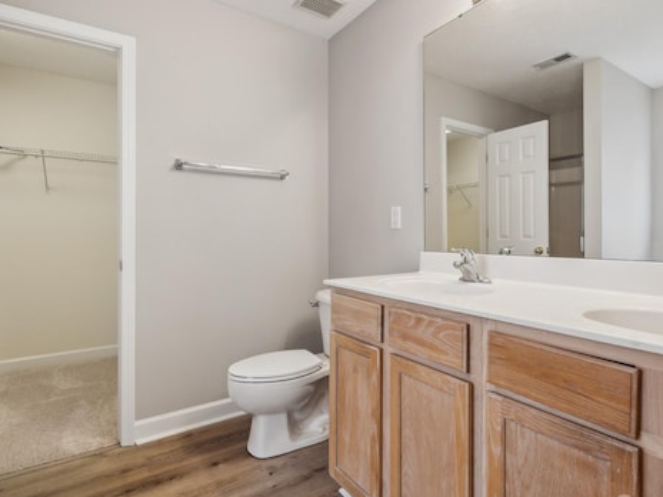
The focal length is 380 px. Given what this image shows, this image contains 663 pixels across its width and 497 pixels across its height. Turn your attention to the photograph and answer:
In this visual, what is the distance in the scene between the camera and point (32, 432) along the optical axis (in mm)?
2232

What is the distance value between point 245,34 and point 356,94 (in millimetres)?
751

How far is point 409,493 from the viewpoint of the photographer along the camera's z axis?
1.17 metres

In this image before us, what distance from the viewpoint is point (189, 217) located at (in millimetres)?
2236

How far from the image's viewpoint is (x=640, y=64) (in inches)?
43.9

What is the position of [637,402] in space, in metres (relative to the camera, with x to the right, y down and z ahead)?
(0.55, 0.27, 0.64)

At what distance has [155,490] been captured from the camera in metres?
1.70

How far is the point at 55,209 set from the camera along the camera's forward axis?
11.0 ft

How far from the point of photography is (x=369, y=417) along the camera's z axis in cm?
133

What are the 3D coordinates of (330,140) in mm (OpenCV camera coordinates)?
(9, -736, 2628)

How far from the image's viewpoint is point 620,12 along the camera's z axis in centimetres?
116

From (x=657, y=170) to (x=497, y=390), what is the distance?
84 cm

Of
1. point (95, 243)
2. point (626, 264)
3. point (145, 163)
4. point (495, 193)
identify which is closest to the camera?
point (626, 264)

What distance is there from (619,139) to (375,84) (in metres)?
1.37

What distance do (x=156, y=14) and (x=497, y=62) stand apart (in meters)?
1.78

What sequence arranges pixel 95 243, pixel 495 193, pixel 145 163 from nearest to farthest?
pixel 495 193, pixel 145 163, pixel 95 243

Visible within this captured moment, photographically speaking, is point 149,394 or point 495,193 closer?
point 495,193

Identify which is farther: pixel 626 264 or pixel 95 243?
pixel 95 243

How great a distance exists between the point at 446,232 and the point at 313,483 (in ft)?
4.17

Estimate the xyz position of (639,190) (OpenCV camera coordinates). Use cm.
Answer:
(97, -18, 112)

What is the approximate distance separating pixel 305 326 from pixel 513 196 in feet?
5.27

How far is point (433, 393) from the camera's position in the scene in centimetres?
109
